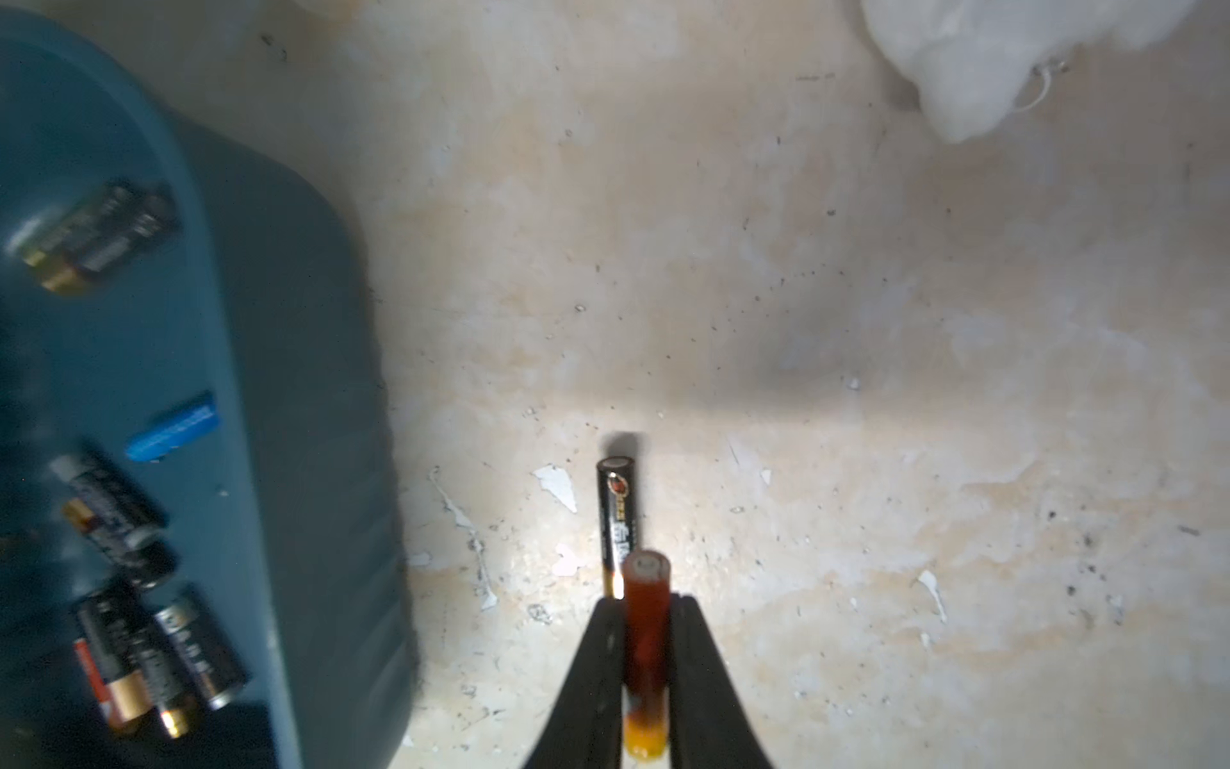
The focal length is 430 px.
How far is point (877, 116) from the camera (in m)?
0.14
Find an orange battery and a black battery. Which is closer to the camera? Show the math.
Orange battery: pixel (646, 567), depth ≈ 8.6 cm
Black battery: pixel (194, 634), depth ≈ 16.8 cm
Compare the depths: 8.6 < 16.8
Closer to the camera: orange battery
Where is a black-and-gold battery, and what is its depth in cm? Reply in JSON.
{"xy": [617, 468], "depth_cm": 14.9}
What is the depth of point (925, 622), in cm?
16.0
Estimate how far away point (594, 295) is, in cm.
15.5
